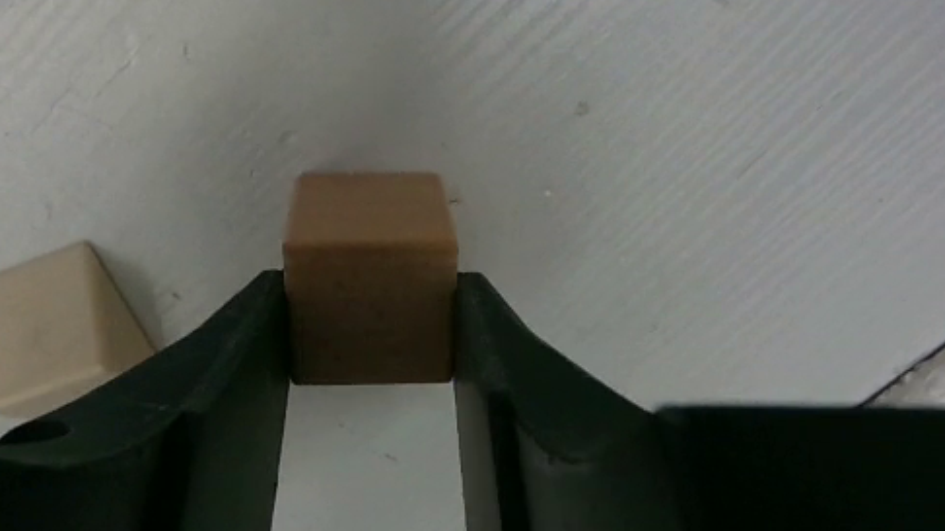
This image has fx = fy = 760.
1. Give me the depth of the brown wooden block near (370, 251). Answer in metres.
About 0.130 metres.
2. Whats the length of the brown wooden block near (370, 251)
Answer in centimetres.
Roughly 4.2 centimetres.
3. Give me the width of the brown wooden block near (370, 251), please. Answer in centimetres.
Somewhere near 3.0 centimetres.
